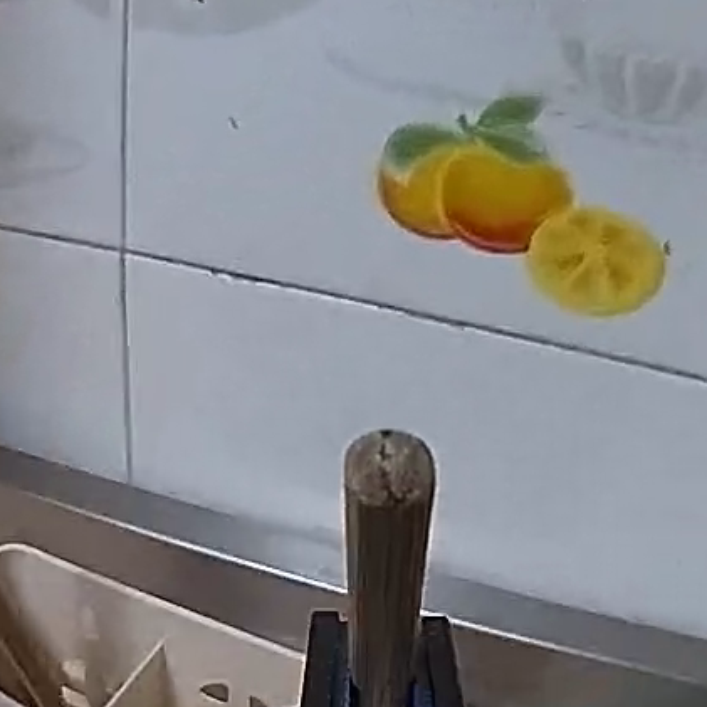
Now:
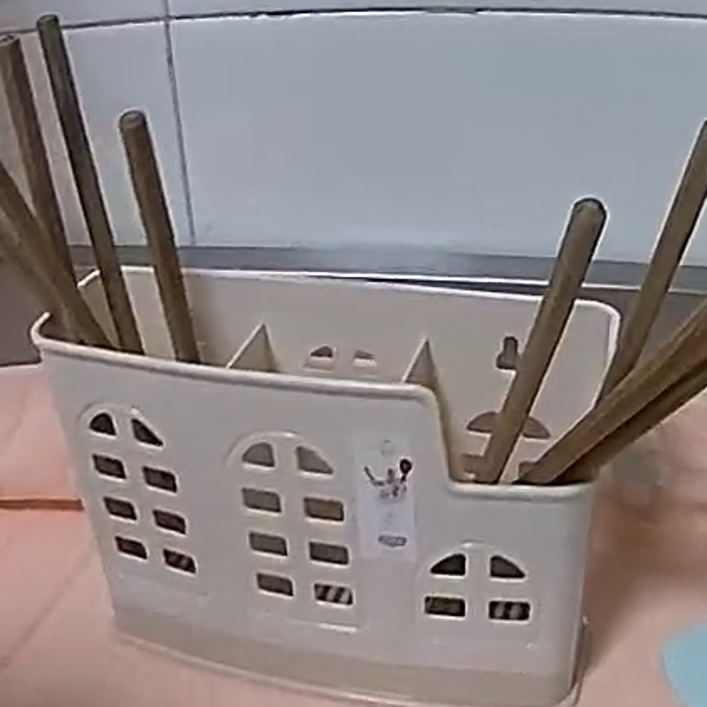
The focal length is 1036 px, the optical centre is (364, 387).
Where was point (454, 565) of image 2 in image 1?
out of view
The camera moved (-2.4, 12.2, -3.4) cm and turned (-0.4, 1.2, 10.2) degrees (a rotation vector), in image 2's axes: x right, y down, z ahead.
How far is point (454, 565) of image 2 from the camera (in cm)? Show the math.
In image 1: out of view, so can't triangulate
Depth by eye ≈ 33.7 cm
